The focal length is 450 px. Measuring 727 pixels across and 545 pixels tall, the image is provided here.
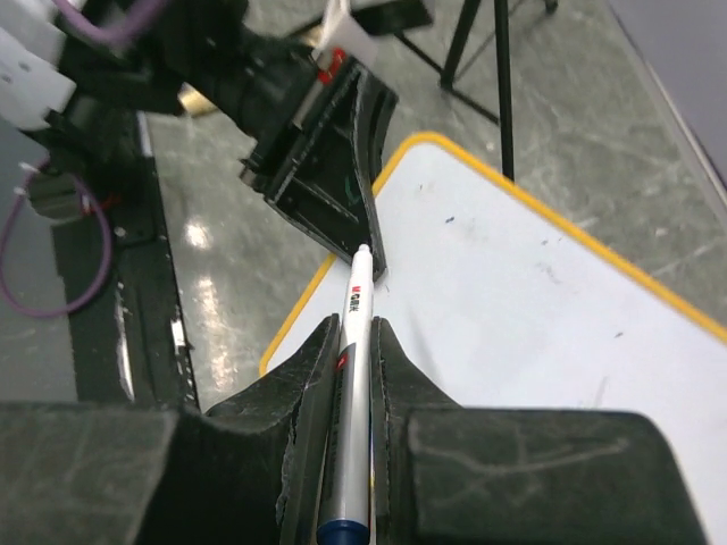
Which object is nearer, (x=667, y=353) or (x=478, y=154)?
(x=667, y=353)

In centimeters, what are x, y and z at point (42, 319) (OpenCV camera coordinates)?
(-37.1, 5.5, 49.6)

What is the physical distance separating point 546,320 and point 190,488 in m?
0.24

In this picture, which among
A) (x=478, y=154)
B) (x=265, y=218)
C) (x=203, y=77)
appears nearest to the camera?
(x=203, y=77)

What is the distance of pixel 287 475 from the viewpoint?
0.213 ft

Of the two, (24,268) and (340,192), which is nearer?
(340,192)

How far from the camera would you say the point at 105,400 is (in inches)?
18.68

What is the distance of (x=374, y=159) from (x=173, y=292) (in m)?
0.34

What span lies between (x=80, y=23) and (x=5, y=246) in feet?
1.28

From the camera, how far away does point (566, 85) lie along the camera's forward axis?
0.65m

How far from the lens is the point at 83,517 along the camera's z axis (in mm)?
29

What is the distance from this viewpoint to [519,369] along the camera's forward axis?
0.26 m

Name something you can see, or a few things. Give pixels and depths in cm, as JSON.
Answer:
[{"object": "white marker", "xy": [354, 341], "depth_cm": 13.0}]

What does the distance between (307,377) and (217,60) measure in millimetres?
259

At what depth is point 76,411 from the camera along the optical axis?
34 millimetres

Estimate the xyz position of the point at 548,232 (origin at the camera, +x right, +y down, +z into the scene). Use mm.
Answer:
(98, -21, 247)

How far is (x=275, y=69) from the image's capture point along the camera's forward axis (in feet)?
0.90

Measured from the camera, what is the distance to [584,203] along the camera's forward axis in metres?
0.59
